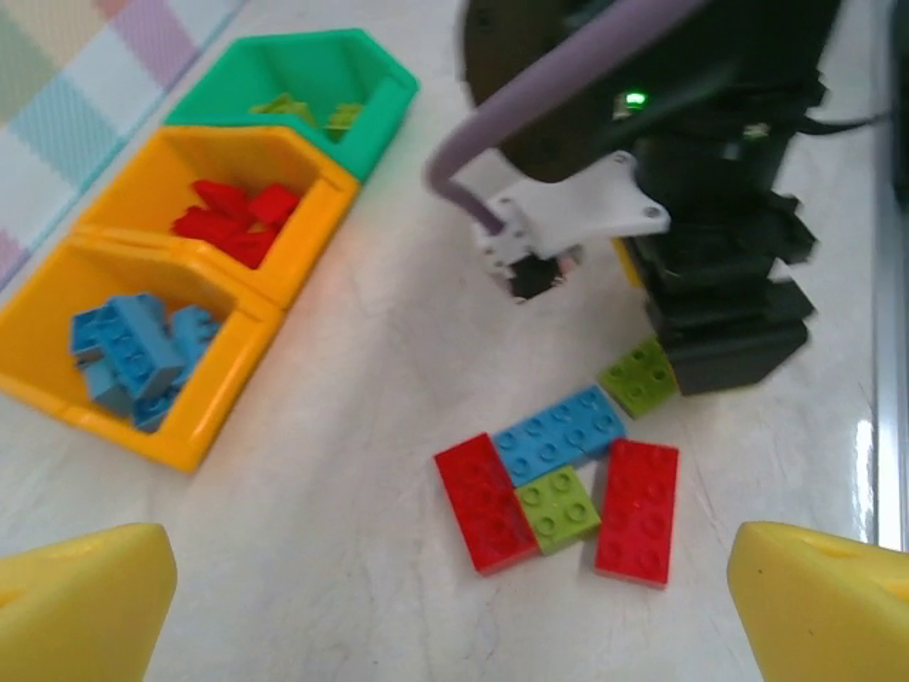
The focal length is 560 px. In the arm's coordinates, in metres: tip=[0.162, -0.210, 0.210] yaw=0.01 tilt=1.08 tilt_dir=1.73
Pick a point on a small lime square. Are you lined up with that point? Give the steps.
Small lime square: pixel (556, 509)
Spot straight below the gripper: (569, 658)
Gap right in the image ≈ 0.004 m
Gap up in the image ≈ 0.062 m
Image right, in the arm's axes = (cos(yaw), sin(yaw)) = (cos(0.01), sin(0.01)) = (1.000, 0.010)
Image up, in the arm's axes = (-sin(yaw), cos(yaw)) = (-0.010, 1.000)
Move = gap right × image right + gap up × image up = 0.004 × (1.000, 0.010) + 0.062 × (-0.010, 1.000) = (0.003, 0.062) m
New position = tip + move = (0.162, -0.210) + (0.003, 0.062) = (0.165, -0.148) m
Distance to move = √(0.003² + 0.062²) = 0.062 m
Lined up (within 0.02 m)? 0.062 ≥ 0.02, so no
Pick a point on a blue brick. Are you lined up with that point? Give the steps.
Blue brick: pixel (560, 434)
Spot straight below the gripper: (569, 658)
Gap right in the image ≈ 0.010 m
Gap up in the image ≈ 0.101 m
Image right, in the arm's axes = (cos(yaw), sin(yaw)) = (cos(0.01), sin(0.01)) = (1.000, 0.010)
Image up, in the arm's axes = (-sin(yaw), cos(yaw)) = (-0.010, 1.000)
Move = gap right × image right + gap up × image up = 0.010 × (1.000, 0.010) + 0.101 × (-0.010, 1.000) = (0.009, 0.101) m
New position = tip + move = (0.162, -0.210) + (0.009, 0.101) = (0.171, -0.109) m
Distance to move = √(0.009² + 0.101²) = 0.101 m
Lined up (within 0.02 m)? 0.101 ≥ 0.02, so no
